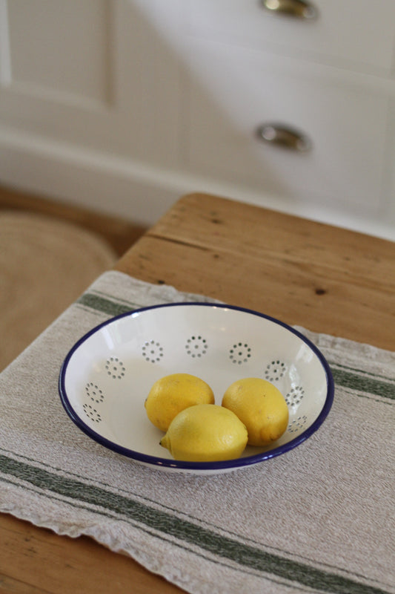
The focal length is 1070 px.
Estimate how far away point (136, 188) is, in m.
2.297
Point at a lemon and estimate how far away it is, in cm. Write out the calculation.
Position in the image: (205, 434)
Edge pixels: (161, 439), (247, 433)
Span in pixels = √((247 - 161)² + (439 - 433)²) = 86 px
Real span ≈ 7.5 cm
Distance from the camera = focal length · real span / span in pixels = 1070 · 7.5 / 86 = 93.3 cm
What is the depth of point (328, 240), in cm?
130.2
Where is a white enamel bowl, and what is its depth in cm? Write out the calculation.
Position in the image: (201, 354)
Edge pixels: (59, 381), (328, 370)
Span in pixels = √((328 - 59)² + (381 - 370)²) = 269 px
Real span ≈ 26.6 cm
Distance from the camera = focal length · real span / span in pixels = 1070 · 26.6 / 269 = 105.8 cm
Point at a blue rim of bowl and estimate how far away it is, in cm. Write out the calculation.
Position in the image: (198, 464)
Edge pixels: (61, 399), (332, 402)
Span in pixels = √((332 - 61)² + (402 - 399)²) = 271 px
Real span ≈ 23.3 cm
Distance from the camera = focal length · real span / span in pixels = 1070 · 23.3 / 271 = 92.0 cm
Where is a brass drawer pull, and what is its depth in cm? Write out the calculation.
Position in the image: (284, 137)
Edge pixels: (257, 129), (311, 145)
Span in pixels = √((311 - 257)² + (145 - 129)²) = 56 px
Real span ≈ 10.9 cm
Distance from the camera = focal length · real span / span in pixels = 1070 · 10.9 / 56 = 208.3 cm
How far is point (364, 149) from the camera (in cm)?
198.1
